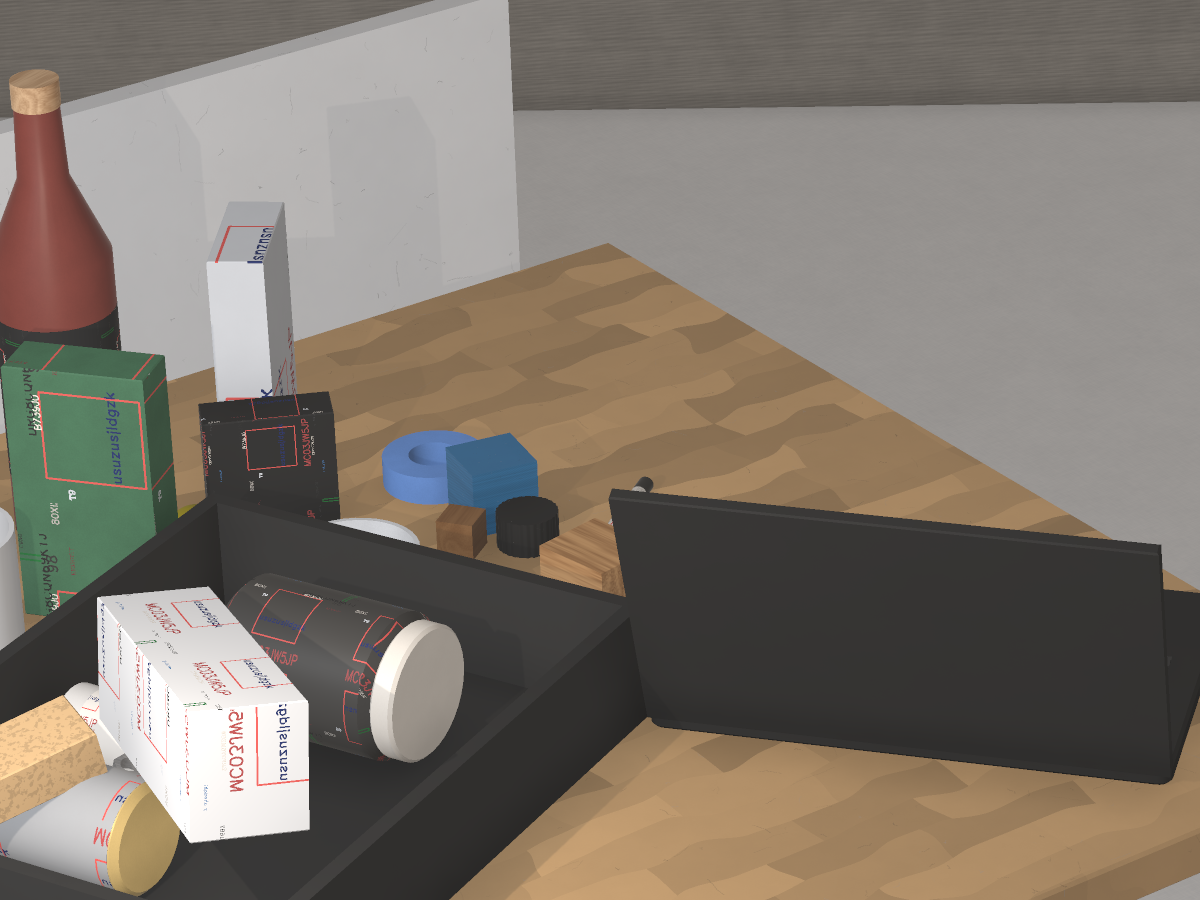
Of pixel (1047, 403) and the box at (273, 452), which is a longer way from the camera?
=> pixel (1047, 403)
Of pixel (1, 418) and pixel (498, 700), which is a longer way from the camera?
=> pixel (1, 418)
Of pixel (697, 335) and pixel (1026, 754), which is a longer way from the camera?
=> pixel (697, 335)
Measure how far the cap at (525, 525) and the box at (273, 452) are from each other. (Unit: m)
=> 0.17m
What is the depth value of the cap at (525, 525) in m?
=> 2.88m
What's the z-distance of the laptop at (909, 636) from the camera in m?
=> 2.59m
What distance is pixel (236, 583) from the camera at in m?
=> 2.83m
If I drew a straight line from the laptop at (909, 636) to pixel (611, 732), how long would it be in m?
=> 0.20m
